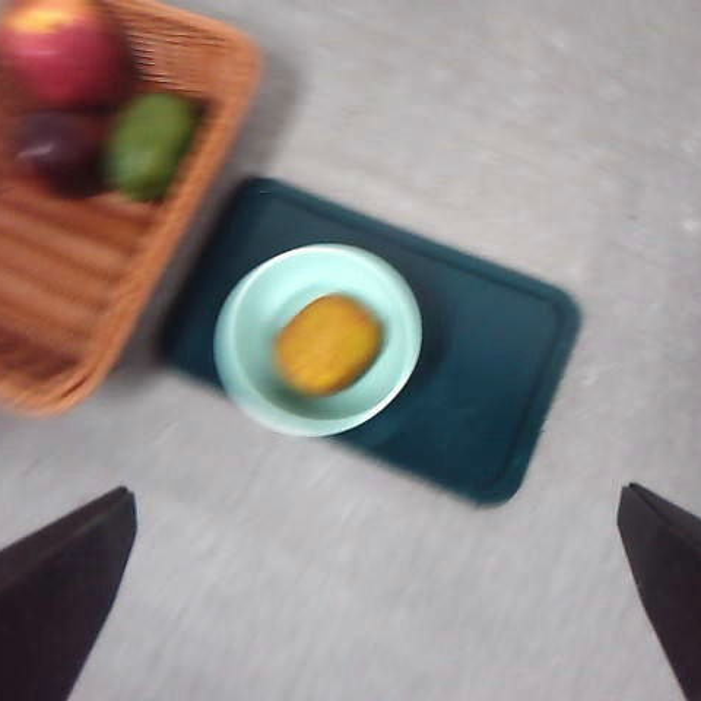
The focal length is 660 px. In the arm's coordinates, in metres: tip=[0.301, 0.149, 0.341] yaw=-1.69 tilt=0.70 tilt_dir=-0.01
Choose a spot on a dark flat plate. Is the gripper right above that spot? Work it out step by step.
Dark flat plate: pixel (497, 367)
Where the gripper would land: (419, 549)
Error right in the image: about 0.055 m
Error up in the image: about 0.120 m
Image right, in the arm's axes = (cos(yaw), sin(yaw)) = (cos(-1.69), sin(-1.69)) = (-0.119, -0.993)
Image up, in the arm's axes = (-sin(yaw), cos(yaw)) = (0.993, -0.119)
Move = error right * image right + error up * image up = 0.055 * (-0.119, -0.993) + 0.120 * (0.993, -0.119) = (0.113, -0.069) m
Goal = tip + move = (0.301, 0.149) + (0.113, -0.069) = (0.414, 0.080) m
Distance to move = sqrt(0.113^2 + (-0.069)^2) = 0.132 m
Lined up (within 0.02 m)? 0.132 >= 0.02, so no
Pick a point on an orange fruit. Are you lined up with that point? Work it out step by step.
Orange fruit: pixel (329, 343)
Where the gripper would land: (419, 549)
Error right in the image: about -0.054 m
Error up in the image: about 0.122 m
Image right, in the arm's axes = (cos(yaw), sin(yaw)) = (cos(-1.69), sin(-1.69)) = (-0.119, -0.993)
Image up, in the arm's axes = (-sin(yaw), cos(yaw)) = (0.993, -0.119)
Move = error right * image right + error up * image up = -0.054 * (-0.119, -0.993) + 0.122 * (0.993, -0.119) = (0.128, 0.039) m
Goal = tip + move = (0.301, 0.149) + (0.128, 0.039) = (0.429, 0.188) m
Distance to move = sqrt(0.128^2 + 0.039^2) = 0.134 m
Lined up (within 0.02 m)? 0.134 >= 0.02, so no
